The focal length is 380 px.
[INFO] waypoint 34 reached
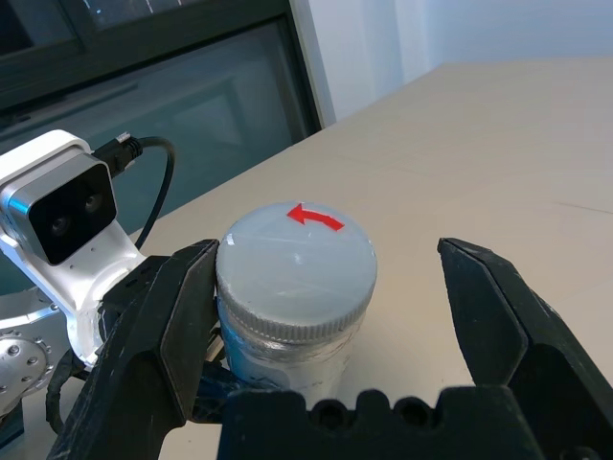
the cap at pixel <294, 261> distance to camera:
128 mm.
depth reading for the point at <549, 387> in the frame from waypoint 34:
75 mm.
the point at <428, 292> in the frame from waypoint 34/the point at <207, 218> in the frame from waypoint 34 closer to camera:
The point at <428, 292> in the frame from waypoint 34.
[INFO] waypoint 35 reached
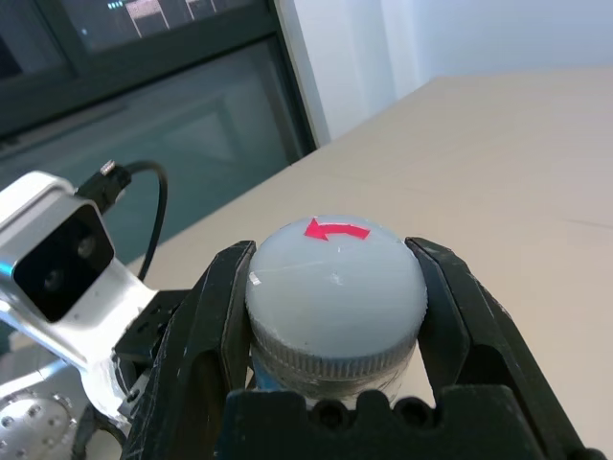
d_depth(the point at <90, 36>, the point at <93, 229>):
765 mm.
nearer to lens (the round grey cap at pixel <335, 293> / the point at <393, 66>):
The round grey cap at pixel <335, 293>.
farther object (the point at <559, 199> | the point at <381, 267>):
The point at <559, 199>.
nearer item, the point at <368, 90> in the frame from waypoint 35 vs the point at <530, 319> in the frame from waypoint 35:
The point at <530, 319> in the frame from waypoint 35.
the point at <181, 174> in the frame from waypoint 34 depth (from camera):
1216 mm.
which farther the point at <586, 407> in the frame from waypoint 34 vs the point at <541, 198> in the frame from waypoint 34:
The point at <541, 198> in the frame from waypoint 34.
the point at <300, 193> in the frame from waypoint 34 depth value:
697 mm.
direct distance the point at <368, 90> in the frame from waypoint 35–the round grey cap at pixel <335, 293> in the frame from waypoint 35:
1148 mm.
